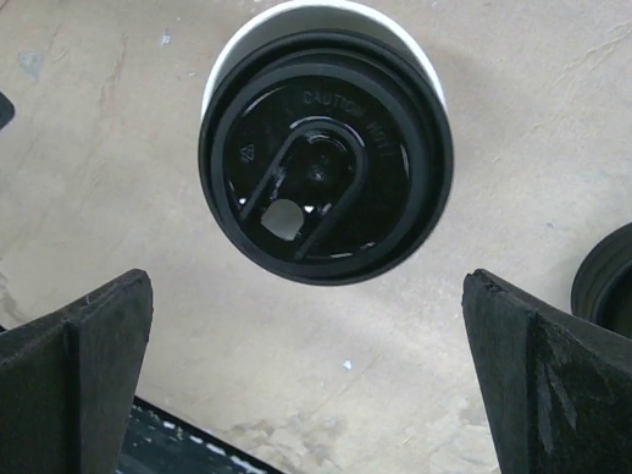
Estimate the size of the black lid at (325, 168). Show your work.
Real size ~ 8.3 cm
Edge pixels: (325, 31), (325, 284)
Apparent size = 284 - 31 = 253 px
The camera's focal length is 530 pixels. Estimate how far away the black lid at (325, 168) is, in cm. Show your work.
Depth = focal length * real size / apparent size = 530 * 8.3 / 253 = 17.4 cm
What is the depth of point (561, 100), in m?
0.254
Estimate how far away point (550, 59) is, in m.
0.249
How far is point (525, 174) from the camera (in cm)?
26.7
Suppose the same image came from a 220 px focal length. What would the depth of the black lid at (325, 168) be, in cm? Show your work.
Depth = focal length * real size / apparent size = 220 * 8.3 / 253 = 7.2 cm
